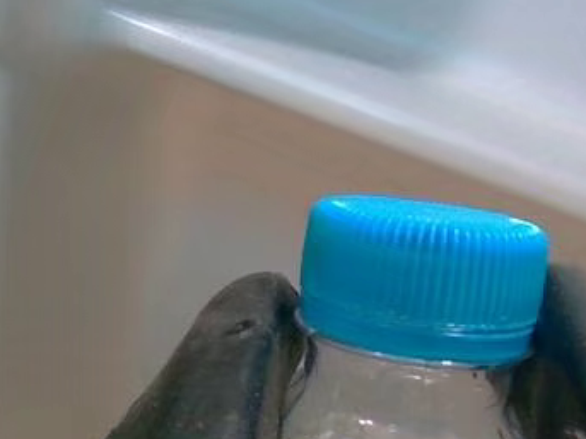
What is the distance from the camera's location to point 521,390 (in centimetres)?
8.3

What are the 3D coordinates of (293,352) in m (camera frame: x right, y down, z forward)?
(0.000, 0.017, 0.085)

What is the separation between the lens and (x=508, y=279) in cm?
7.7

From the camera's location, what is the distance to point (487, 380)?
0.080 meters

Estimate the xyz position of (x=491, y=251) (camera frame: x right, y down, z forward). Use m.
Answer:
(0.022, 0.004, 0.076)

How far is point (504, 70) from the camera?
19.7cm

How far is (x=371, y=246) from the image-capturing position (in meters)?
0.079

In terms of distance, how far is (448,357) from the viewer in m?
0.078

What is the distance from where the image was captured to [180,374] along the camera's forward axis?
71mm

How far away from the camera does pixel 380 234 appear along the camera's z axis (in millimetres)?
79
